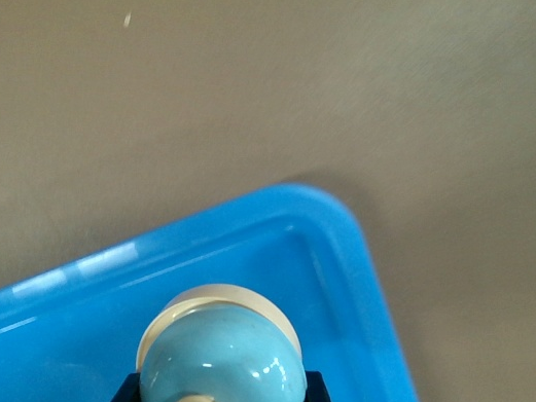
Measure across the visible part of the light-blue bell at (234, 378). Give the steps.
Real size ≈ 5.4 cm
Opposite edges: (141, 395), (303, 367)
Size in the image = √((303 - 141)² + (395 - 367)²) = 164 px
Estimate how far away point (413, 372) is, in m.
0.221
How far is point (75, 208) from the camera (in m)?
0.217
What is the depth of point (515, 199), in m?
0.199
